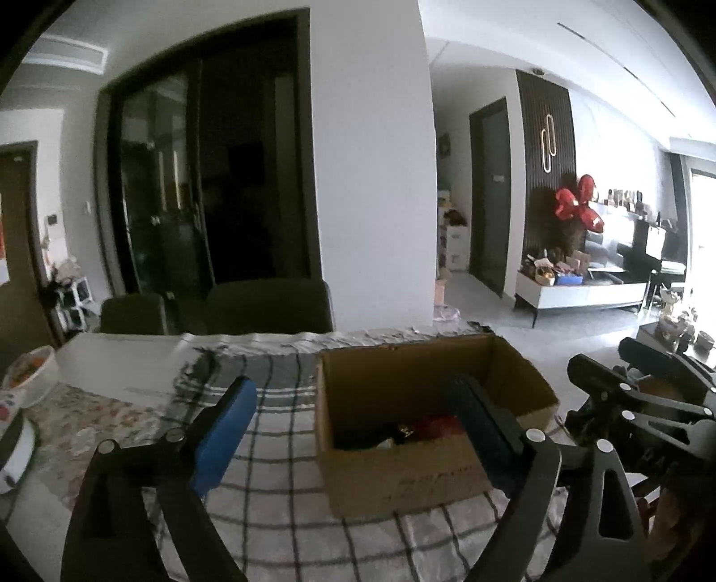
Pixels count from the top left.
> Quick one: the checked cloth at x=277, y=506 or the open cardboard box at x=393, y=474, which is farther out from the camera?
the checked cloth
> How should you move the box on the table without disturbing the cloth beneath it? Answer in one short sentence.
Grip it firmly by its sides and lift it straight up rather than dragging it.
> How much is the distance from the open cardboard box at x=393, y=474 to the spot at x=280, y=456?
about 7.9 inches
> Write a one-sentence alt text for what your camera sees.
Robot grippers reach towards a cardboard box on a table covered with a checked cloth, with a living area in the background.
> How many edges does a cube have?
Twelve edges
> Let me know the depth of the spot at x=260, y=301.
about 27.7 inches
> Quick one: the spot at x=284, y=239 nearer the lens than the spot at x=280, y=456?
no
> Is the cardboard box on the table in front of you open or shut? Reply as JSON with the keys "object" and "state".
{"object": "cardboard box", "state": "open"}
